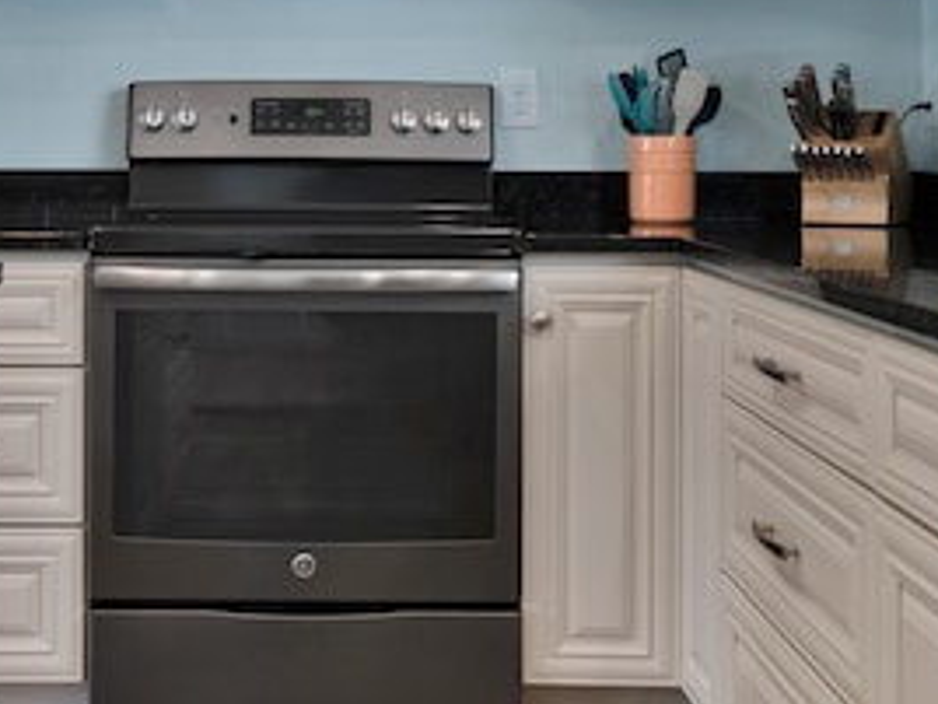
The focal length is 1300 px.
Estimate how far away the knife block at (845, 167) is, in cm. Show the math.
Opposite edges: (795, 167), (910, 167)
Real size ≈ 21.2 cm
Size in pixels = 910 − 795 = 115 px
Distance from the camera = focal length × real size ÷ size in pixels = 1300 × 21.2 ÷ 115 = 239.7 cm
